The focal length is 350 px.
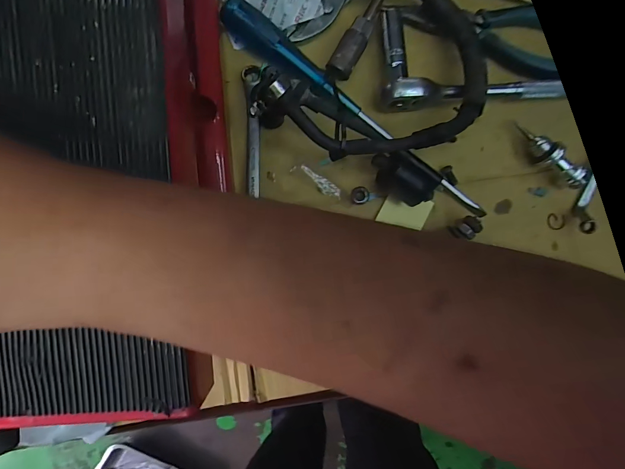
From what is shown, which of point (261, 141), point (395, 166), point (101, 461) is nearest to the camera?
point (395, 166)

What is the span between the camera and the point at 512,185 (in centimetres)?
32.9

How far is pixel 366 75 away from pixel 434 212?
0.144 meters

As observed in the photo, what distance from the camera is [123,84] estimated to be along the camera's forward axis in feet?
0.509

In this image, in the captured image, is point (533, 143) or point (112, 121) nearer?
point (112, 121)

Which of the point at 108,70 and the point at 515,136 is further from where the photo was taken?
the point at 515,136

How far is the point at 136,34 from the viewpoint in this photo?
0.154 m

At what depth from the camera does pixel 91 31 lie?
0.506 ft

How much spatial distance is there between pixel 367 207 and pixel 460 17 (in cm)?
18.0

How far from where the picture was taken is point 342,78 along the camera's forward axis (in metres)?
0.314

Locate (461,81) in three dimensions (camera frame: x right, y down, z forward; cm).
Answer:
(13.3, -13.8, 31.3)

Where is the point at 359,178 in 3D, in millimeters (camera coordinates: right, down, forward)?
(43, -52, 325)

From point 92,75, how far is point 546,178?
36.6 cm

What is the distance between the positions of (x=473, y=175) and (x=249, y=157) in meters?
0.219

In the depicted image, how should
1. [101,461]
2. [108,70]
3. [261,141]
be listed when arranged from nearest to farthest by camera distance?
[108,70] → [261,141] → [101,461]

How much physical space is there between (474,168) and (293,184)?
18.0 cm

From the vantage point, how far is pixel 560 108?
0.327 metres

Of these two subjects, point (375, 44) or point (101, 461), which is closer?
point (375, 44)

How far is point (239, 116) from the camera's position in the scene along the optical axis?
0.318 meters

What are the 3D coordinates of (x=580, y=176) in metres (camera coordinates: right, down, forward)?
(0.241, -0.052, 0.313)

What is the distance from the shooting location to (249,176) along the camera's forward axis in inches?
12.45

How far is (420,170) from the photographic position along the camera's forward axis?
0.957ft

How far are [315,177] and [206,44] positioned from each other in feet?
0.453
